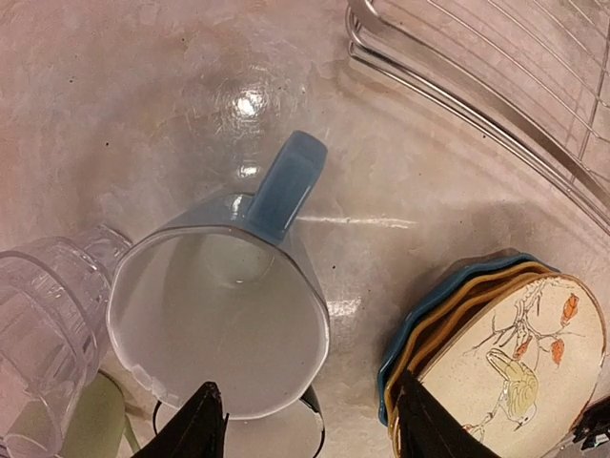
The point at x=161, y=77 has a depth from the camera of 19 centimetres.
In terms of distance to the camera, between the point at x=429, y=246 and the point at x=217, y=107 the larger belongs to the point at x=429, y=246.
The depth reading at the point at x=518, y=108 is 21 centimetres.
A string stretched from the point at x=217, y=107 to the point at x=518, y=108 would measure 22 centimetres.
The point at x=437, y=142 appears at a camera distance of 21 centimetres.
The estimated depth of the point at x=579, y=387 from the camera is 20 centimetres.
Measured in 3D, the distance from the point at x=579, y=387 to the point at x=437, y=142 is 25 centimetres.
